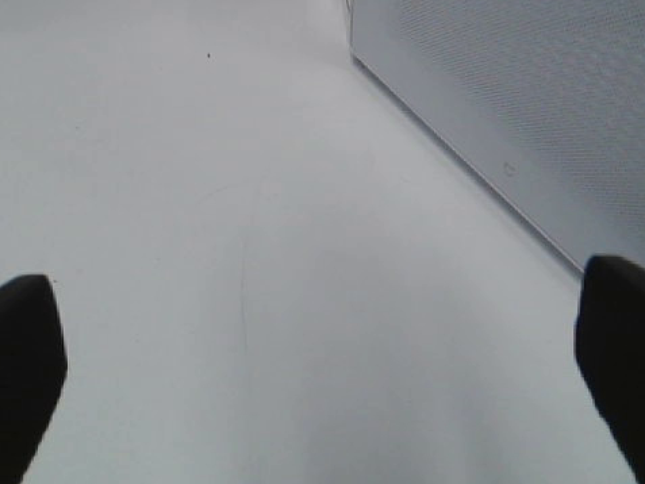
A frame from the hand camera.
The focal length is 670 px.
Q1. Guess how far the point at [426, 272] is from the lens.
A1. approximately 0.413 metres

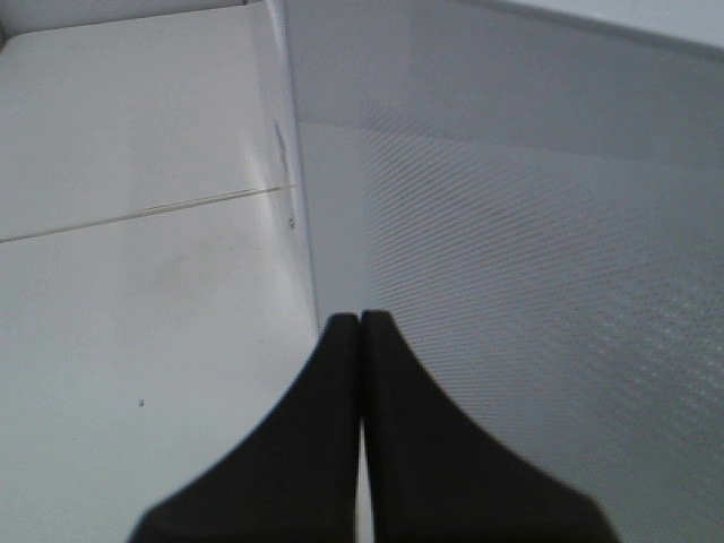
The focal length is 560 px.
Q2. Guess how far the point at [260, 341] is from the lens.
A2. approximately 0.393 metres

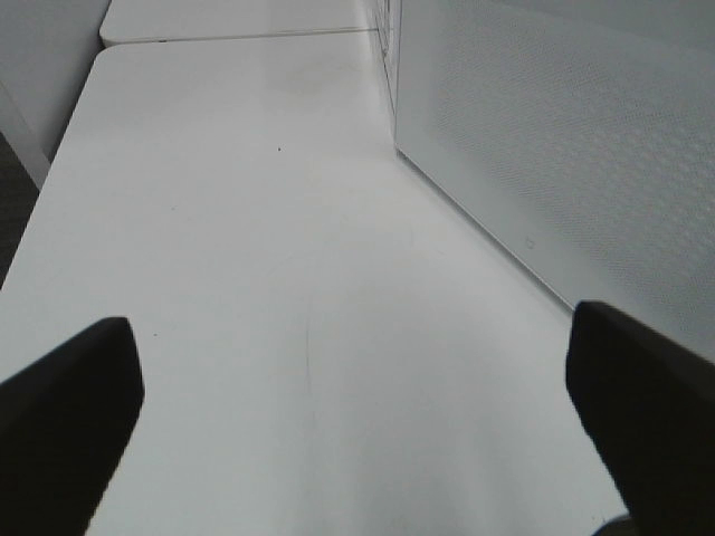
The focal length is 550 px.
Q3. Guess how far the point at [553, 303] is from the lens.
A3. approximately 0.429 metres

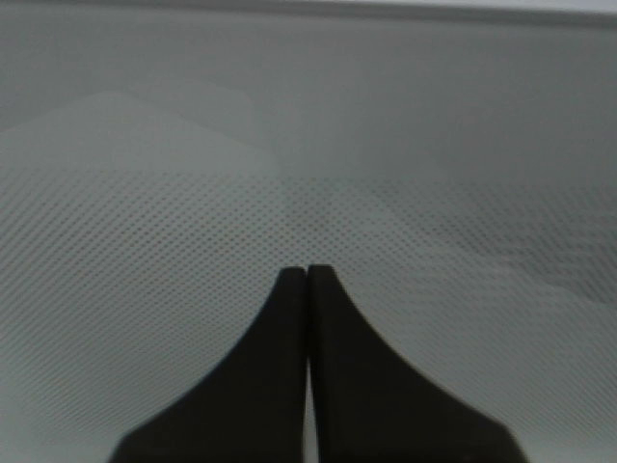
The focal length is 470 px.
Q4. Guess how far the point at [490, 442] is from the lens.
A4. approximately 0.054 metres

